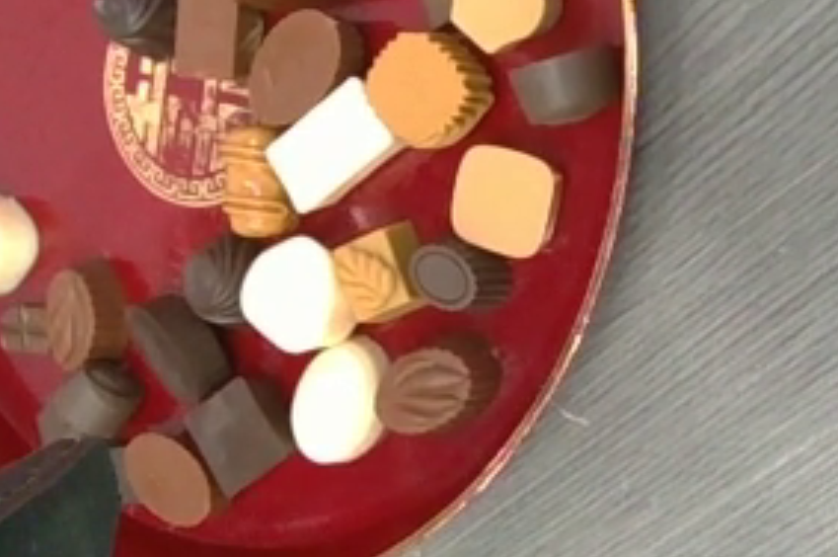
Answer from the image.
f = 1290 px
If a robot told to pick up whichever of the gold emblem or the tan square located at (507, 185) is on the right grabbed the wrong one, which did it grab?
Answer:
the gold emblem
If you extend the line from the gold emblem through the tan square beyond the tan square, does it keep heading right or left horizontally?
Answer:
right
